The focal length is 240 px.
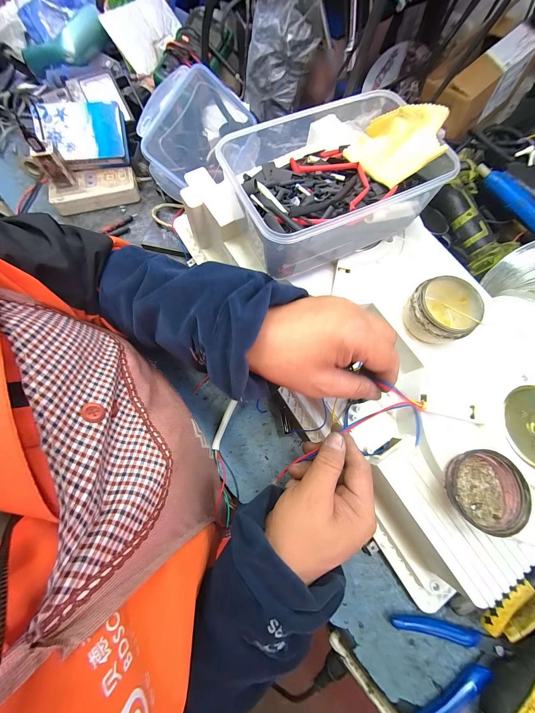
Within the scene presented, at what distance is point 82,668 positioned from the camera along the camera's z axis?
0.12 metres

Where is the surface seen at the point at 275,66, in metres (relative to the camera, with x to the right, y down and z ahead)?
(0.014, -0.524, 0.441)

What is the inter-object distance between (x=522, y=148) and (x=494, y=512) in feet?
1.79

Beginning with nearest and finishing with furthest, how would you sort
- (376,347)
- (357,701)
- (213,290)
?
(376,347) < (213,290) < (357,701)

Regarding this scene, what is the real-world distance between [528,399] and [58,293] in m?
0.47

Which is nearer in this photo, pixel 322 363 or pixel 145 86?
pixel 322 363

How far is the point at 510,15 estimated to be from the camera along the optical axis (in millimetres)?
383

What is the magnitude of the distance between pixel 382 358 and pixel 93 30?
39.91 inches

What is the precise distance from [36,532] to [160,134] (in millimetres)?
524

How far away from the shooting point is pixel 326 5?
362 mm

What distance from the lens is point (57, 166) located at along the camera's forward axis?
1.359ft

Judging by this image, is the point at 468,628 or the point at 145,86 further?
the point at 145,86

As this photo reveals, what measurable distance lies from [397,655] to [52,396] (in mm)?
409

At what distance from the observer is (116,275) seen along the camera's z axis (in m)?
0.25

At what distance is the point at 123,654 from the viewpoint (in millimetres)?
138

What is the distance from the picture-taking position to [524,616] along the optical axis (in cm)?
25.8

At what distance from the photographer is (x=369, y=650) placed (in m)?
0.26

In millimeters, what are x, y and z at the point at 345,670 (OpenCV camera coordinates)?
(92, 368, 286)

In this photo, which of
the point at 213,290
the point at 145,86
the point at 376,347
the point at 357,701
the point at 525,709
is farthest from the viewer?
the point at 357,701

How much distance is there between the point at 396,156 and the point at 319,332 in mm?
206

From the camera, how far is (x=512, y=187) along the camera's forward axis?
14.56 inches

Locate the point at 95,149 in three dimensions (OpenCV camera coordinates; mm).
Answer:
(-312, -377, 444)

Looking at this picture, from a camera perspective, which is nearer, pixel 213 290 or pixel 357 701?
pixel 213 290
